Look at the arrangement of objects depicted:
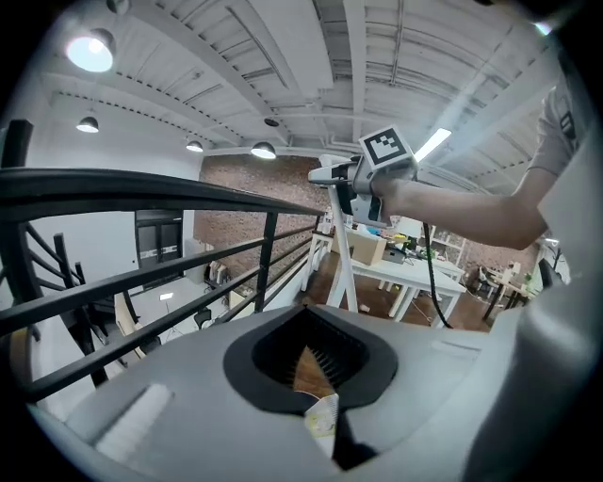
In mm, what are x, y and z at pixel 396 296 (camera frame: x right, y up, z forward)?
(1482, -926, 1899)

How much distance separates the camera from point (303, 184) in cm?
378.5

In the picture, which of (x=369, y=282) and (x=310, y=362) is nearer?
(x=310, y=362)

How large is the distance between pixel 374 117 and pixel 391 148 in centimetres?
314.5

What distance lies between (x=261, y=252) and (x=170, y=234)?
6111 mm

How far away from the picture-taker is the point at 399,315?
116.5 centimetres

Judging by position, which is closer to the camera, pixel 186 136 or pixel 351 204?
pixel 351 204

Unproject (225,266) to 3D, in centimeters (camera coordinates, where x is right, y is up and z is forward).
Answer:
(-276.5, -108.5, 477.3)

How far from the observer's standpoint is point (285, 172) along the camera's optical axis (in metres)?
3.892

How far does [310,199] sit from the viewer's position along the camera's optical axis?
3786 mm

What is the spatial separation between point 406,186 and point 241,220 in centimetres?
486.6

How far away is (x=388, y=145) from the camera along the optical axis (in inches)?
6.69

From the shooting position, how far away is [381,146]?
176 mm

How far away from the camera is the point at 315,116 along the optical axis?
6.638ft

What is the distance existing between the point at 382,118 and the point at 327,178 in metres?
3.150

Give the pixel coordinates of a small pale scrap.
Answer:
(319, 418)

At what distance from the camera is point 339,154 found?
3.264 meters

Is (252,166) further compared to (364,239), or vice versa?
(252,166)
